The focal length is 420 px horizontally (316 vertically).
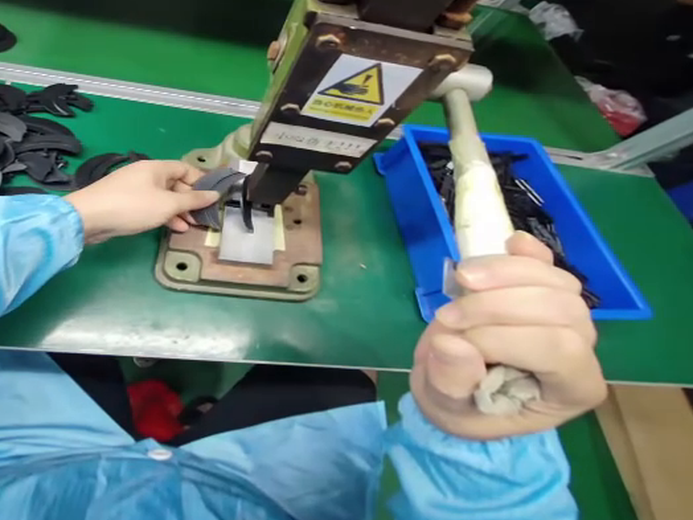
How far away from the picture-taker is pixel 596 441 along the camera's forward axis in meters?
1.97

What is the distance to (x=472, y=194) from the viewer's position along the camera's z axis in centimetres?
26.2

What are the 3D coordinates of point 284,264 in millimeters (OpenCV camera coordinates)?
(-62, 6, 426)

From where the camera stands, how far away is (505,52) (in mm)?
1069

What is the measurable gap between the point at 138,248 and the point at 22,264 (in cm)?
16.0

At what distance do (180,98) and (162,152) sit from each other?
0.12 m

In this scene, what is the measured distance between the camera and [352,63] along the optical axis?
0.636 feet

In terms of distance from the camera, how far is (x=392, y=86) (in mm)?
215

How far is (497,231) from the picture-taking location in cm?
25.8

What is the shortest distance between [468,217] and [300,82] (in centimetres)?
13.6

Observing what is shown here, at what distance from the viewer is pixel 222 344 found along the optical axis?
16.12 inches

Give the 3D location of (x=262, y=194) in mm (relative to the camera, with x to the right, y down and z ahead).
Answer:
(-70, -73, 350)

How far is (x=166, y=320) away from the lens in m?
0.39

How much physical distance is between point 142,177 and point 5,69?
38.0 cm

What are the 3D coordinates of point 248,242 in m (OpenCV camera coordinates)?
(-0.091, -0.021, 0.395)

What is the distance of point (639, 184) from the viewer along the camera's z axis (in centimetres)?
94.9
